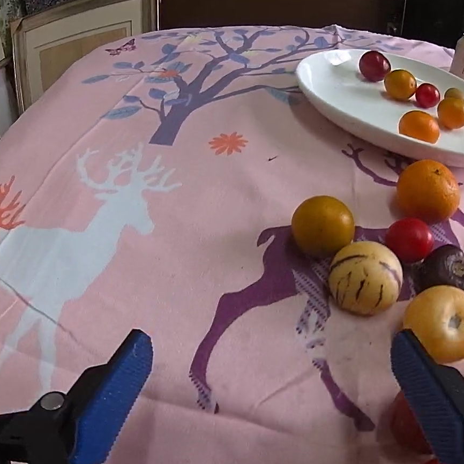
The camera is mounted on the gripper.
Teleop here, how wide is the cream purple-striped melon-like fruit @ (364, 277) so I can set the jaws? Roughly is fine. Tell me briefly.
Best guess: 40 millimeters.
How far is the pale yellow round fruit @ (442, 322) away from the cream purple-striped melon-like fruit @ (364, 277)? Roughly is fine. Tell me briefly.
46 millimeters
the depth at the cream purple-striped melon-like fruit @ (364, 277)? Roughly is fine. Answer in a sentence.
It's about 161 millimeters away.
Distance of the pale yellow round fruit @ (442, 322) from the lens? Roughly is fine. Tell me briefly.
Somewhere near 142 millimeters.
